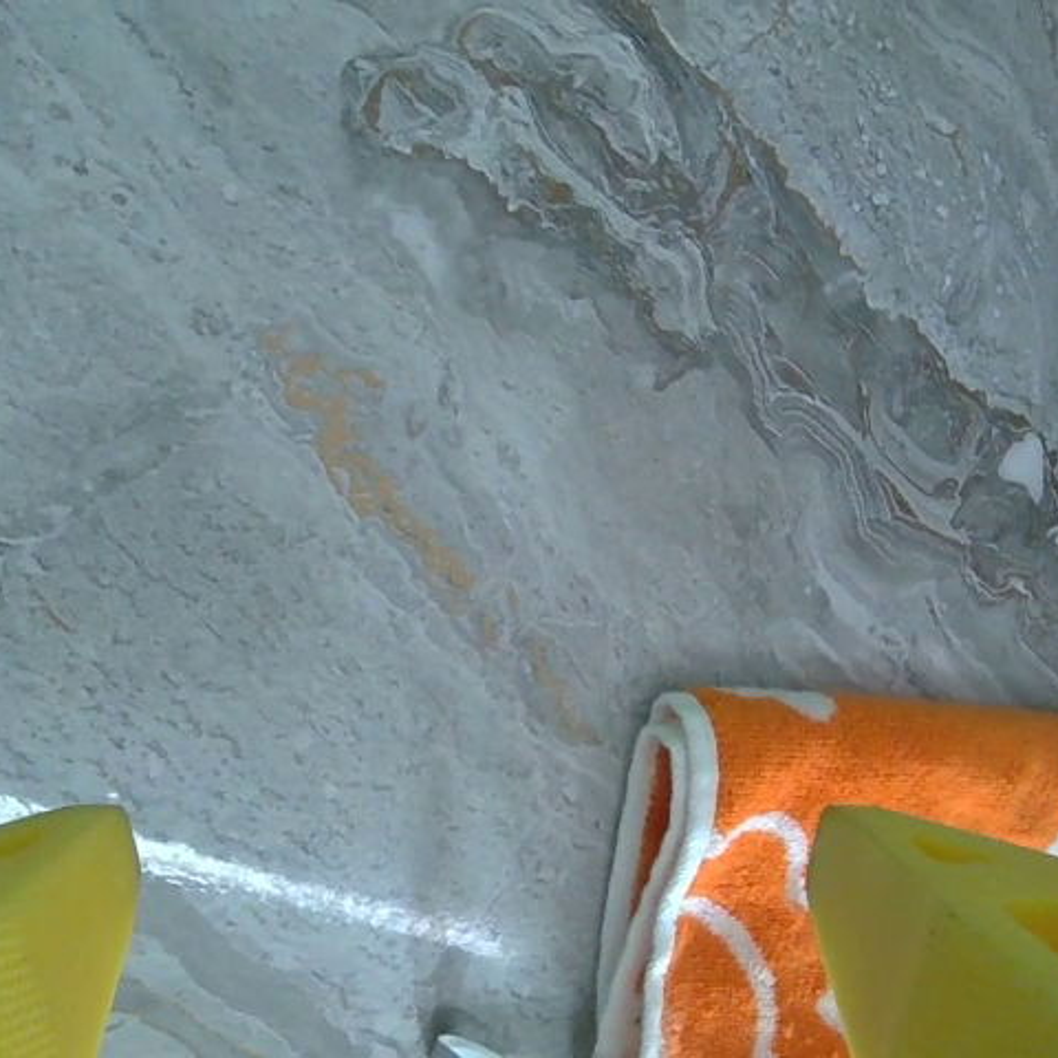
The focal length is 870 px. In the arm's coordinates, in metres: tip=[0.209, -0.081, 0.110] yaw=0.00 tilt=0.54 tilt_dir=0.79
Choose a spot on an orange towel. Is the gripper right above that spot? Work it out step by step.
Orange towel: pixel (710, 959)
Spot straight below the gripper: (292, 663)
Offset right in the image ≈ 0.099 m
Offset up in the image ≈ -0.081 m
Image right, in the arm's axes = (cos(yaw), sin(yaw)) = (cos(0.00), sin(0.00)) = (1.000, 0.000)
Image up, in the arm's axes = (-sin(yaw), cos(yaw)) = (0.000, 1.000)
Move = offset right × image right + offset up × image up = 0.099 × (1.000, 0.000) + (-0.081) × (0.000, 1.000) = (0.099, -0.081) m
Target = tip + move = (0.209, -0.081) + (0.099, -0.081) = (0.308, -0.162) m
Distance to move = √(0.099² + (-0.081)²) = 0.128 m
Lined up (within 0.02 m)? 0.128 ≥ 0.02, so no
